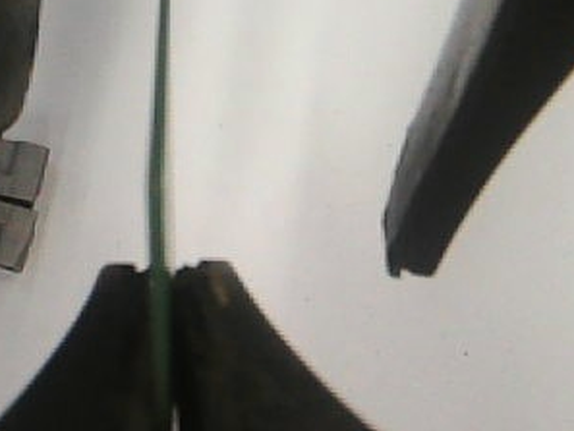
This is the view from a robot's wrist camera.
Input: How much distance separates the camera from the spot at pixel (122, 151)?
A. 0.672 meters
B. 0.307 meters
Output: B
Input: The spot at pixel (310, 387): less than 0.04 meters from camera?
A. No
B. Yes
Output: A
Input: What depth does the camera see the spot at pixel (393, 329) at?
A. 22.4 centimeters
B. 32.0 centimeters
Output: B
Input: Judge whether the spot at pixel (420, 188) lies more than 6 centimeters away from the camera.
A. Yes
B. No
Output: A
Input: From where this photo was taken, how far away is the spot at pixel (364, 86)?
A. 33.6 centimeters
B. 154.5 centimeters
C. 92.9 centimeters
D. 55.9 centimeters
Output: A
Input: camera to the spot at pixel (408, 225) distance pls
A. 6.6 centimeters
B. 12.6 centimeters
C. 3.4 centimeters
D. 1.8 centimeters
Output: B
